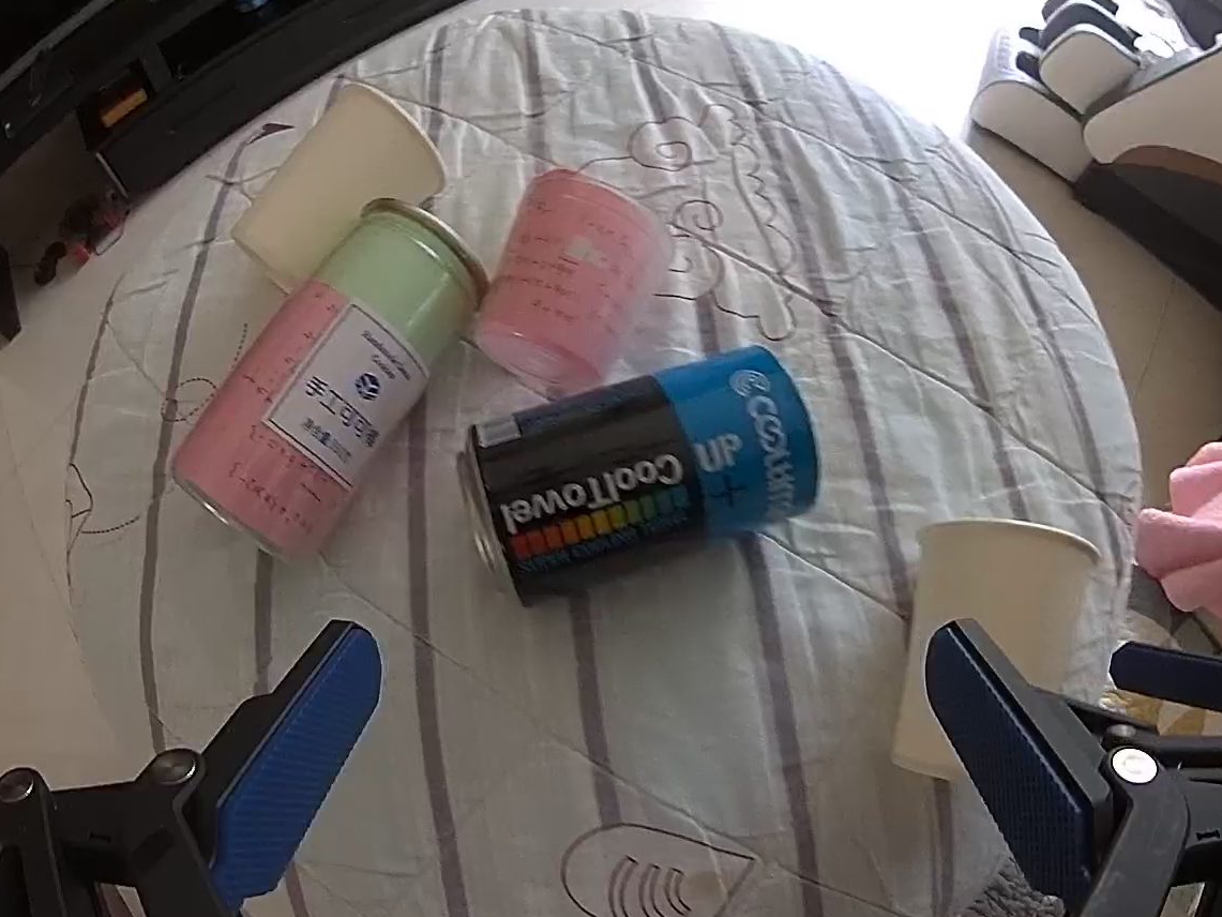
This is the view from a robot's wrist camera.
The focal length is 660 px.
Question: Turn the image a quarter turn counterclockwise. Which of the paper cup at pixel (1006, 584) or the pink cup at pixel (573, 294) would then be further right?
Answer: the paper cup

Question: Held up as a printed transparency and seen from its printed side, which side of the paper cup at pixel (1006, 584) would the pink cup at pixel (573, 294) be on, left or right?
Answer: left

